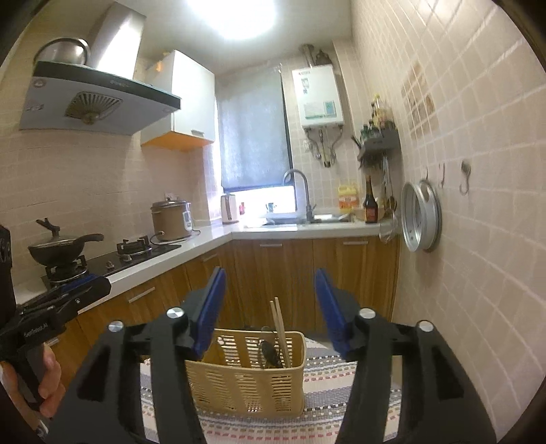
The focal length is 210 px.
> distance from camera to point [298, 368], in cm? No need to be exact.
Approximately 20 cm.
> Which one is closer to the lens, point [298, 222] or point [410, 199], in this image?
Point [410, 199].
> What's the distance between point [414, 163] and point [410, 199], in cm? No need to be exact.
Approximately 15 cm.
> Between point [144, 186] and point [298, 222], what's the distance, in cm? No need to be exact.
Approximately 115 cm.
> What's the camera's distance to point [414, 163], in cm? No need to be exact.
Approximately 70 cm.
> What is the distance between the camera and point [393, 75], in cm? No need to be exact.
Approximately 66 cm.
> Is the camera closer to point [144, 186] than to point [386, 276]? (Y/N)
N.
